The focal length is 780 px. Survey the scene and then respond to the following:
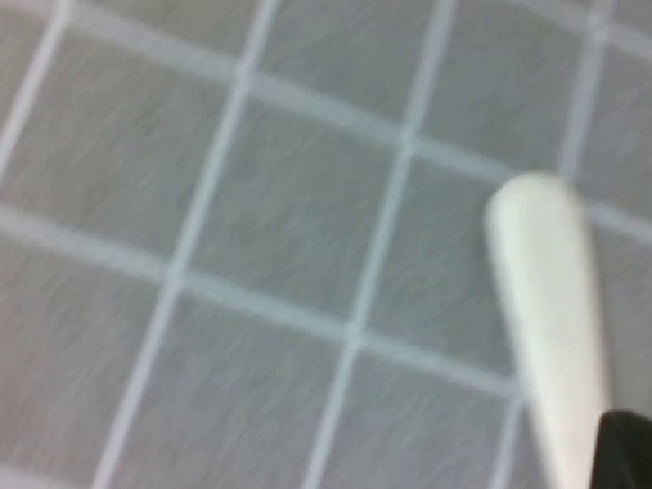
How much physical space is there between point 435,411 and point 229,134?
0.076 metres

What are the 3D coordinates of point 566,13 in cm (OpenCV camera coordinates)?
(6.1, -5.8, 19.8)

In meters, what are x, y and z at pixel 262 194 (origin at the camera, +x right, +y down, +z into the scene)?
(-0.014, -0.011, 0.172)

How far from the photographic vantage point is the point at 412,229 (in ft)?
0.581

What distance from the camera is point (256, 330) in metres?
0.165

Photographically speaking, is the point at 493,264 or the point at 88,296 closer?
the point at 88,296

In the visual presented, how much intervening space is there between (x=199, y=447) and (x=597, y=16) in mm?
143

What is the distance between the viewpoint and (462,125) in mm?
185

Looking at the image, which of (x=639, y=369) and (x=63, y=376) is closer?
(x=63, y=376)

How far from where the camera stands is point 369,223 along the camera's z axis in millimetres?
175

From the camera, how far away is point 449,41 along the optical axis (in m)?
0.189

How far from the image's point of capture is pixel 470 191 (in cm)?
18.2

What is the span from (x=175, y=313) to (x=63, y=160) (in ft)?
0.129

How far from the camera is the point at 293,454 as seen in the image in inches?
6.35

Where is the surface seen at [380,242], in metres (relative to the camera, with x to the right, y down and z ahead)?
(0.012, 0.000, 0.175)

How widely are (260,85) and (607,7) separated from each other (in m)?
0.094

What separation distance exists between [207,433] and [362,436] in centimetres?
3.2

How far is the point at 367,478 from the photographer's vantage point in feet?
0.537

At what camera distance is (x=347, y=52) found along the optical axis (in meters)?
0.183

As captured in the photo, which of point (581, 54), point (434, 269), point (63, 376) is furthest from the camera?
point (581, 54)

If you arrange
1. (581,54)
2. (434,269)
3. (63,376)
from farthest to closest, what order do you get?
(581,54) > (434,269) > (63,376)
